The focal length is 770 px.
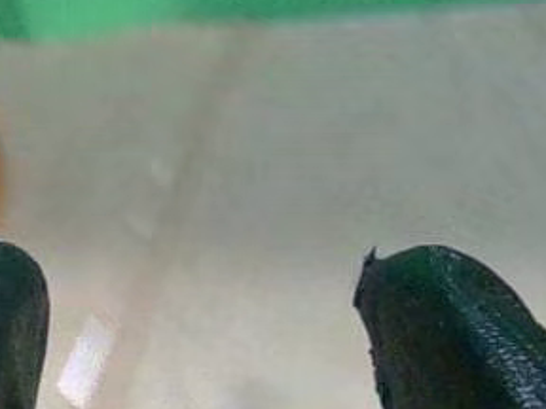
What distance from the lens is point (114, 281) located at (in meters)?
0.286

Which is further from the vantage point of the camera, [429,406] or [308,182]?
[308,182]

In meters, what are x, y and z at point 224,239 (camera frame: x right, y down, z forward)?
(-0.019, 0.014, 0.300)

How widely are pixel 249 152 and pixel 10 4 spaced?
222mm

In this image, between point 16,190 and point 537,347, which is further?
point 16,190

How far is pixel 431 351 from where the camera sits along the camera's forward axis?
8.2 centimetres

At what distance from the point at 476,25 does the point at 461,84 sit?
0.193 feet

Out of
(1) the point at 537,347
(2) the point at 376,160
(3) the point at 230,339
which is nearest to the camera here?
(1) the point at 537,347

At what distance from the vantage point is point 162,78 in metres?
0.416

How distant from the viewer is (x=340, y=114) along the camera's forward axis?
36.7 centimetres

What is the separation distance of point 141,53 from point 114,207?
14.6 centimetres

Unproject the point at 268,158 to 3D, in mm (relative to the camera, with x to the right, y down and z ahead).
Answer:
(-3, -20, 344)

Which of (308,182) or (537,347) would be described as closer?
(537,347)

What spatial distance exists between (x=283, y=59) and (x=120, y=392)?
229 millimetres

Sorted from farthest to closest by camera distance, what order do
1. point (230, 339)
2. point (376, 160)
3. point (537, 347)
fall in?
1. point (376, 160)
2. point (230, 339)
3. point (537, 347)

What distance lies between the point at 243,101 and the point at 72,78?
10.9 centimetres

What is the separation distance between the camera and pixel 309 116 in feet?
1.208

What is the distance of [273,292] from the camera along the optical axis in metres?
0.274

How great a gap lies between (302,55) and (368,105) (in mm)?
63

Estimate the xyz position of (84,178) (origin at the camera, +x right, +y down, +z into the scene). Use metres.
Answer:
(-0.086, -0.012, 0.345)

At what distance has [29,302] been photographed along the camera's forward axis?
0.088 meters

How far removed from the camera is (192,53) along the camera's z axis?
43.4 cm

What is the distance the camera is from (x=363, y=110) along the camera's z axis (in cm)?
36.8
